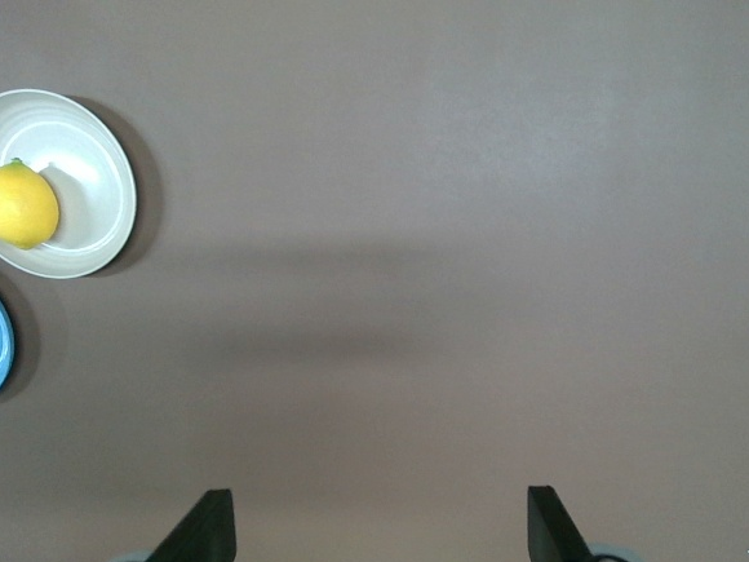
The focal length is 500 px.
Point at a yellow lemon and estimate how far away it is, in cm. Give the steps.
Location: (25, 203)
Endpoints: (29, 168), (29, 248)
Size in pixels = 248 - 168 = 80 px
Real size ≈ 8.6 cm
Distance = focal length · real size / size in pixels = 500 · 8.6 / 80 = 53.8 cm
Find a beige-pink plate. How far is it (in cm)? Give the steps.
Location: (94, 176)
Endpoints: (67, 97), (67, 278)
Size in pixels = 278 - 97 = 181 px
Real size ≈ 19.7 cm
Distance = focal length · real size / size in pixels = 500 · 19.7 / 181 = 54.4 cm
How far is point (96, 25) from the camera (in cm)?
52.4
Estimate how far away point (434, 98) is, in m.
0.524
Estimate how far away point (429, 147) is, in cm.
53.6
